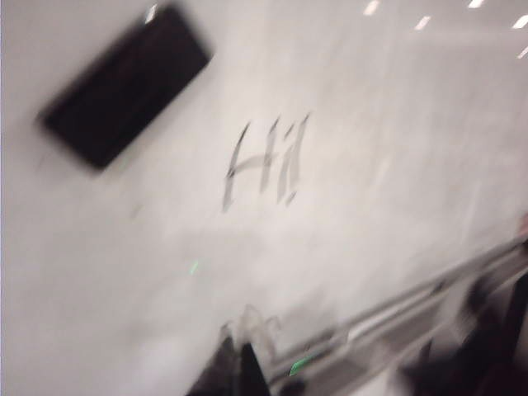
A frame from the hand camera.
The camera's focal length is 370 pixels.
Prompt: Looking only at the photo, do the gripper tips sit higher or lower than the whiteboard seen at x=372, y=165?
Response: lower

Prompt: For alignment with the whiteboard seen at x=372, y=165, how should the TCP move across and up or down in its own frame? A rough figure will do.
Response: 141 millimetres to the right / 123 millimetres down

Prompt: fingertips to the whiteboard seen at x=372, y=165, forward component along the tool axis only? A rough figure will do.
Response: 395 millimetres

